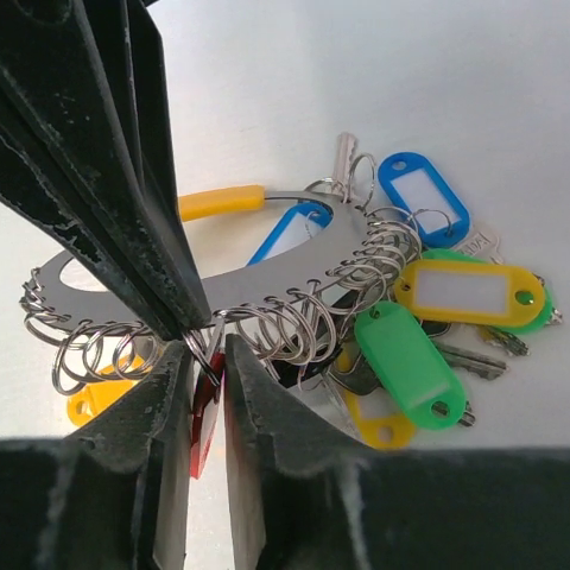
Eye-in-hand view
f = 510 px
Operator: When the wrist drifts right in the image from above the yellow-tagged key at (456, 291), is it going away from or toward the red tag at (204, 388)?
Robot: away from
Operator: If you stuck a marker halfway between the blue tag at (415, 187) and the red tag at (204, 388), which side of the marker would the blue tag at (415, 187) be on, right or left?
Robot: right
Operator: A robot reported the blue tag at (415, 187) as the more distant object compared with the red tag at (204, 388). Was that report accurate?
Robot: yes
Operator: A gripper starting at the camera moves straight at a fixed speed. Which of the blue tag at (415, 187) or the red tag at (204, 388) takes more time to reach?
Robot: the blue tag
Operator: Would cropping away the left half of the photo leave the blue tag at (415, 187) in it?
Robot: yes
Operator: Does hugging the left side of the frame give less or more clearance from the yellow-tagged key at (456, 291) than hugging the right side?
Robot: more
